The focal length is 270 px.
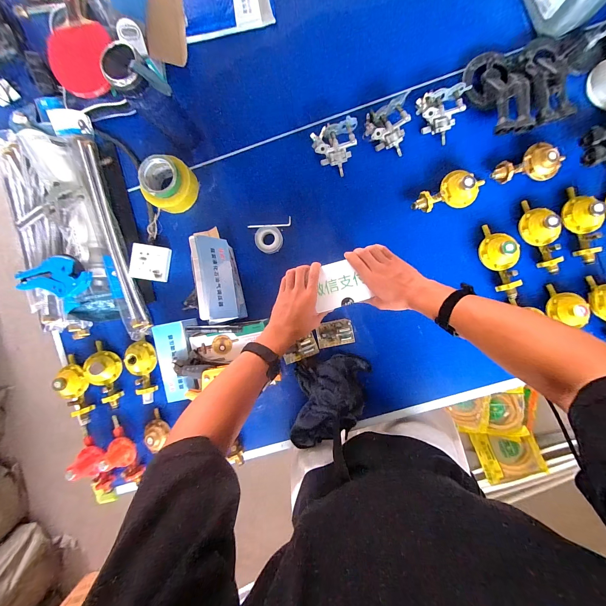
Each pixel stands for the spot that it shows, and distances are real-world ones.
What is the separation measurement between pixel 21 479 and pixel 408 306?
2.267 meters

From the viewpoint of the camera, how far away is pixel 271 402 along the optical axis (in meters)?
0.680

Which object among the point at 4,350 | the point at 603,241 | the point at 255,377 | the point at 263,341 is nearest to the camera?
the point at 255,377

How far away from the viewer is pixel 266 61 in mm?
655

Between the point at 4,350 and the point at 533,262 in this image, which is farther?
the point at 4,350

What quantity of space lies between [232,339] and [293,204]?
0.361 meters

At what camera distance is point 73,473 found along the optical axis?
631 millimetres

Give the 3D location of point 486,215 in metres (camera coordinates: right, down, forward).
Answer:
(0.423, -0.201, 0.620)

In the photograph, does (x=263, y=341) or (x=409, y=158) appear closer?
(x=263, y=341)

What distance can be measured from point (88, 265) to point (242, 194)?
39.2 cm

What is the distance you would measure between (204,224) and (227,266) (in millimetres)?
172

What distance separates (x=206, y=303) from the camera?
53.7 cm

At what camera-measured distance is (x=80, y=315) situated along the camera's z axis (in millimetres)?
631

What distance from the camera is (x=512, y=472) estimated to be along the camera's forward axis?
120.9cm

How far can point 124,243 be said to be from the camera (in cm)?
65.7

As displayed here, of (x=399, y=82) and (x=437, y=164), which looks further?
(x=399, y=82)

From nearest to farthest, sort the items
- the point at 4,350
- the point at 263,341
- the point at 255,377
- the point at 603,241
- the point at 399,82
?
the point at 255,377 < the point at 263,341 < the point at 603,241 < the point at 399,82 < the point at 4,350

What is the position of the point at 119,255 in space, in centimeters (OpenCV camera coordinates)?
(-44.3, -11.5, 65.0)

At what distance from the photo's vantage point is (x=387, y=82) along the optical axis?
2.290 feet

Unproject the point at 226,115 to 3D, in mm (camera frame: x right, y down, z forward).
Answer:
(-188, -459, 655)

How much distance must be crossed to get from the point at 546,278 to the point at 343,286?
48.1cm

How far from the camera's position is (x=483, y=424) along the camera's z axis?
1.213m

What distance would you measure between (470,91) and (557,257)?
41.9 cm
